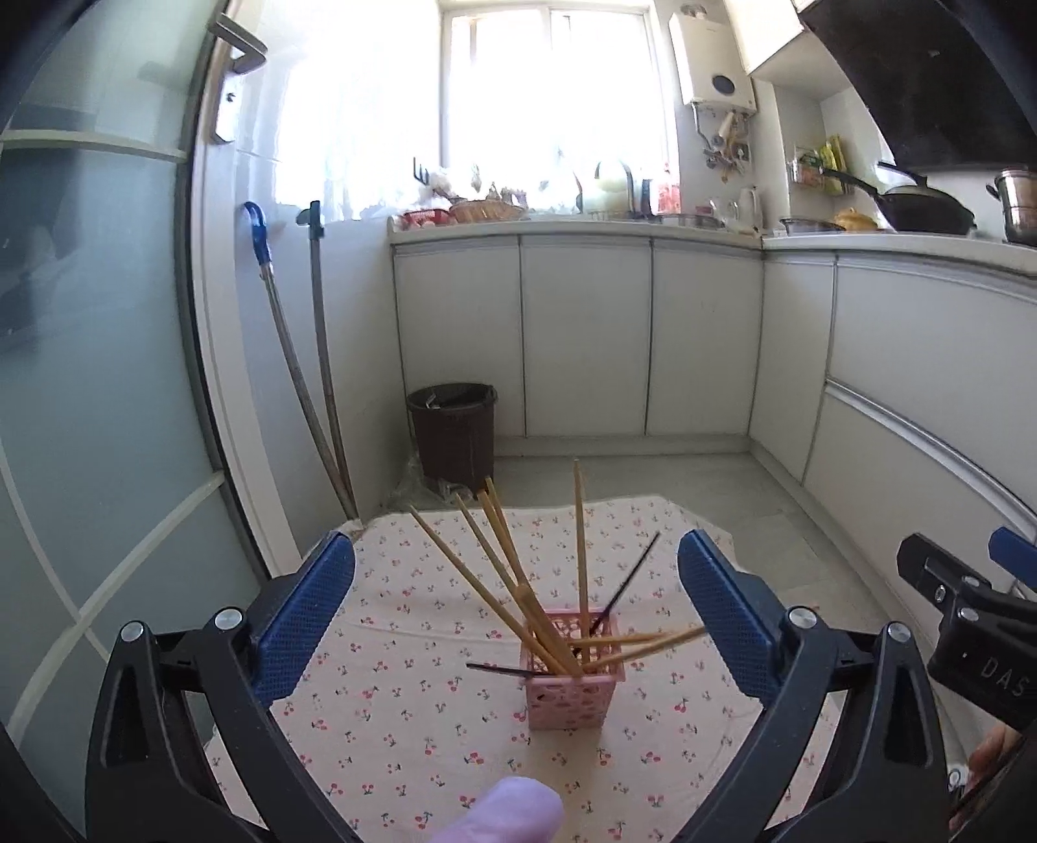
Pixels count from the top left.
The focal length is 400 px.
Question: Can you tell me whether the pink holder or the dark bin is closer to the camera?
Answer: The pink holder sits closer.

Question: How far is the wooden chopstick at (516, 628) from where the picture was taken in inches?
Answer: It's 10.8 inches away.

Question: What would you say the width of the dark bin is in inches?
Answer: Somewhere near 8.4 inches.

